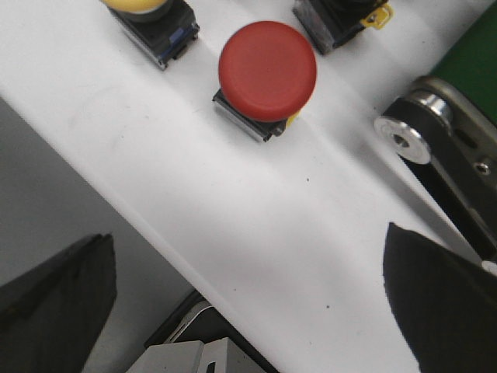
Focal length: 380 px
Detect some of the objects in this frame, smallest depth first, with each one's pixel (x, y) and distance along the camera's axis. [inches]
- red push button: [267, 71]; 5.7 in
- green object: [470, 66]; 6.2 in

